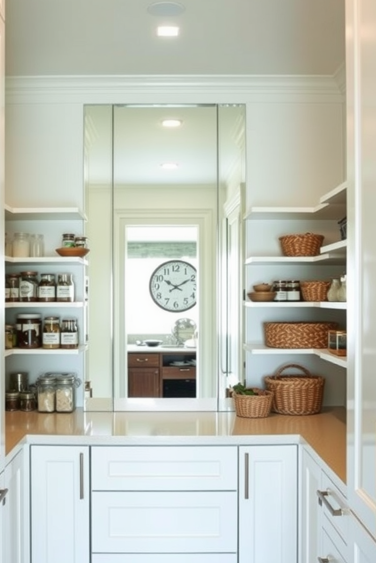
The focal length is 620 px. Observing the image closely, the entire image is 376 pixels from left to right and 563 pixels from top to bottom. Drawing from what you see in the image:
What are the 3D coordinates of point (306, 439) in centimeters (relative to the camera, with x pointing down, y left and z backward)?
(63, -48, -250)

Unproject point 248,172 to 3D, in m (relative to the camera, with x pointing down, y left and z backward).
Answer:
(-0.57, -0.32, -3.29)

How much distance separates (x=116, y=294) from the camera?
327cm

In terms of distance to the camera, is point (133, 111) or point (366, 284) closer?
point (366, 284)

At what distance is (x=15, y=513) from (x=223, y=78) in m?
2.29

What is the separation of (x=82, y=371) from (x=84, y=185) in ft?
3.19

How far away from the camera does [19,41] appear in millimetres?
2740

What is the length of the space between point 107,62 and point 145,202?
716 millimetres

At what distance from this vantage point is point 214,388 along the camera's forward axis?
10.7 feet

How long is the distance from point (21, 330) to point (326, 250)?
152cm

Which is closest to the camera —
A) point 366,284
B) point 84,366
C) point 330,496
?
point 366,284

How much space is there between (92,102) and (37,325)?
1.20 metres

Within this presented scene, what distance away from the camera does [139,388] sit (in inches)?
128

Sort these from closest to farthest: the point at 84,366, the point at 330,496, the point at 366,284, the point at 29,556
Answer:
the point at 366,284 → the point at 330,496 → the point at 29,556 → the point at 84,366

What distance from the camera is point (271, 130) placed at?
3.32 m

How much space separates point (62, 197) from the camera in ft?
10.6

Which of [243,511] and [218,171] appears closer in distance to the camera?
[243,511]

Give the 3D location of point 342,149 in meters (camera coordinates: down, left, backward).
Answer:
(-0.69, -0.81, -3.32)

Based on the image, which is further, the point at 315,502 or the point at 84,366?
the point at 84,366

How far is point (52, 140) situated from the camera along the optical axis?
10.7 ft

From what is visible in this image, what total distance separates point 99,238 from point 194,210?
53 centimetres

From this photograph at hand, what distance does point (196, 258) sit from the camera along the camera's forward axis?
3274 mm

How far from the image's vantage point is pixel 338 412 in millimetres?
3107
